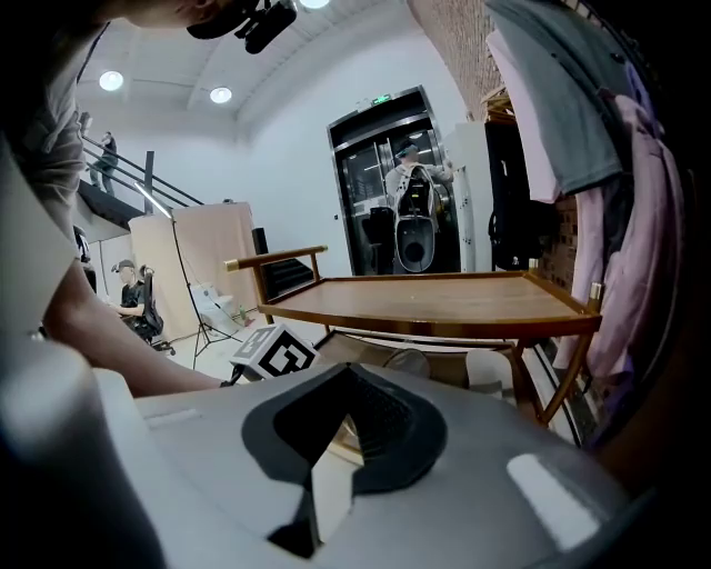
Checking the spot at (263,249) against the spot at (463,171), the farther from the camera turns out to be the spot at (263,249).
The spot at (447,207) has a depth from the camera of 2.19 m.
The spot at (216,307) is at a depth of 1.73 m.
